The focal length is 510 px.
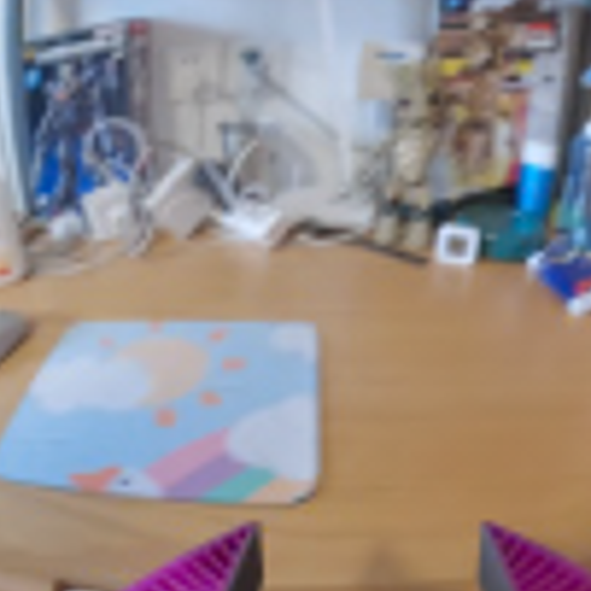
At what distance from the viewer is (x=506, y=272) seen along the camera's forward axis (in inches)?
22.83

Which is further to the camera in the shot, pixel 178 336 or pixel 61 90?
pixel 61 90

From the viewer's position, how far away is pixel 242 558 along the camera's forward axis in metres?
0.124

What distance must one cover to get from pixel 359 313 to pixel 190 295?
0.576ft

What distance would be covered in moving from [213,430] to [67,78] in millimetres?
612

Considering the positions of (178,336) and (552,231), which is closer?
(178,336)

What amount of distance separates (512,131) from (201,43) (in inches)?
17.63

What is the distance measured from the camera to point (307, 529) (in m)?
0.274

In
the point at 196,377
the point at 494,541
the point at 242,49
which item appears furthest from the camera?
the point at 242,49

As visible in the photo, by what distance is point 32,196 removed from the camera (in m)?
0.747

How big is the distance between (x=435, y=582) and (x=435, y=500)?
6.0 cm

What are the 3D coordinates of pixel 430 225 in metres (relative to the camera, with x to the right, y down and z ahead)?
(0.171, -0.093, 0.642)

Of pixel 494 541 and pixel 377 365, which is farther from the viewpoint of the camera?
pixel 377 365

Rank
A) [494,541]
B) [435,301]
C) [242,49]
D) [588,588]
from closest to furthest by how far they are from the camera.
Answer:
[588,588] → [494,541] → [435,301] → [242,49]

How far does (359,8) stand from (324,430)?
58.6cm

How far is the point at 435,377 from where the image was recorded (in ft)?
1.316

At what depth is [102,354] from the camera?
430mm

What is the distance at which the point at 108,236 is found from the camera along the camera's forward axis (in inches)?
26.32

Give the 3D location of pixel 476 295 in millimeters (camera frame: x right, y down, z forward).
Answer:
(194, -2, 527)

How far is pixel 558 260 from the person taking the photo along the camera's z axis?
0.572m

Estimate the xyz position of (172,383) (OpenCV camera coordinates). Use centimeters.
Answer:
(-9.8, 6.7, 39.3)

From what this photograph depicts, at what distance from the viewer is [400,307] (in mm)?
502

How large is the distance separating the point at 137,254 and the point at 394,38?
462 mm
